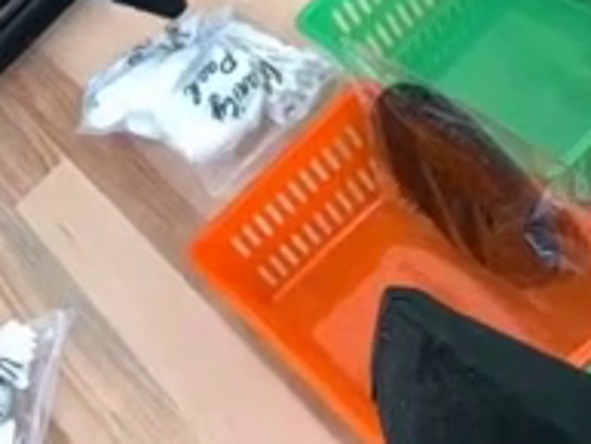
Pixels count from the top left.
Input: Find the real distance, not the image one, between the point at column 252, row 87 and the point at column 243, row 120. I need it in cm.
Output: Approx. 1.9cm.
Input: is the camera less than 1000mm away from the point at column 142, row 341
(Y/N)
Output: Y.
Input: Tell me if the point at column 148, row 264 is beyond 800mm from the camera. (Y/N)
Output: N.
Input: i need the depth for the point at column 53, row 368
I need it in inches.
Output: Approx. 20.1in.
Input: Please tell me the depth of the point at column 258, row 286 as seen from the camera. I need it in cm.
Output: Approx. 46.7cm.
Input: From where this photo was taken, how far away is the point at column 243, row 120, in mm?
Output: Approx. 510mm.
